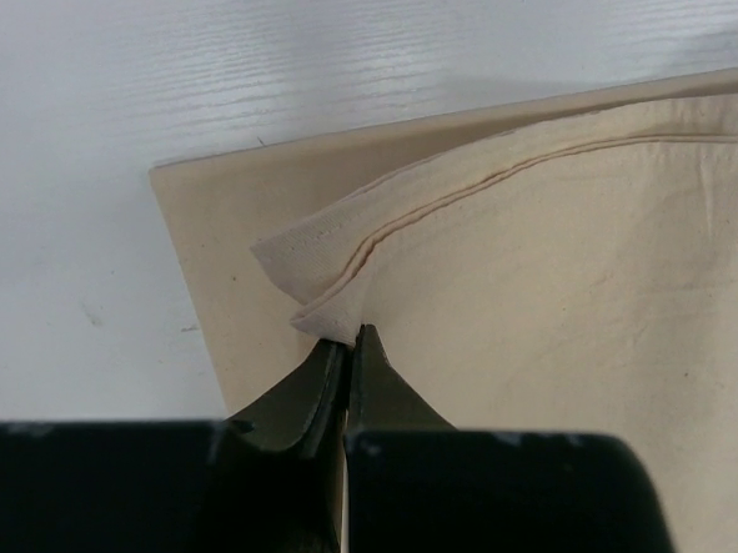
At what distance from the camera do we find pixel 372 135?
0.198m

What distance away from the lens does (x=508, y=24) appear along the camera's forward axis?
0.187 metres

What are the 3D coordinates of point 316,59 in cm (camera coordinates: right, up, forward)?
(-2.0, 8.2, 18.6)

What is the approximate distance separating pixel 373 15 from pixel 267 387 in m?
0.169

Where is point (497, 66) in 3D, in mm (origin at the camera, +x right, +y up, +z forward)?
(51, 83, 193)

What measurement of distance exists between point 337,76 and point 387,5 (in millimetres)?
31

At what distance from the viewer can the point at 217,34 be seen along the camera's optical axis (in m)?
0.180

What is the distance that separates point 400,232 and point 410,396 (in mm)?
112

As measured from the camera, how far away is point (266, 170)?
0.200 meters

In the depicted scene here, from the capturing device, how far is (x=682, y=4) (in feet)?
0.625

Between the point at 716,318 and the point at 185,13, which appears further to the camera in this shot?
the point at 716,318

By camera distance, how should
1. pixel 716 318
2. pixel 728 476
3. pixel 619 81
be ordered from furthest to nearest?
pixel 728 476 → pixel 716 318 → pixel 619 81

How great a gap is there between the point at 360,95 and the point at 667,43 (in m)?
0.126

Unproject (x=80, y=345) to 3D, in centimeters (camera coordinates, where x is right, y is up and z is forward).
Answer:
(-13.0, -3.1, 22.1)

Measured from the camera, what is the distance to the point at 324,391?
9.2 cm

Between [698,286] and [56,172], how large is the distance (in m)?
0.277

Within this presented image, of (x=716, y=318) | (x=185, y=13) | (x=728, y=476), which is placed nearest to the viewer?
(x=185, y=13)

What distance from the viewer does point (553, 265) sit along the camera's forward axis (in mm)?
214

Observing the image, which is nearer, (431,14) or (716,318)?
(431,14)

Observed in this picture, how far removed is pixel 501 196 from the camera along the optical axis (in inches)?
7.90

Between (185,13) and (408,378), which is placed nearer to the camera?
(185,13)

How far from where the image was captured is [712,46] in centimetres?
19.8

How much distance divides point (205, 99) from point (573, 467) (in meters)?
0.191
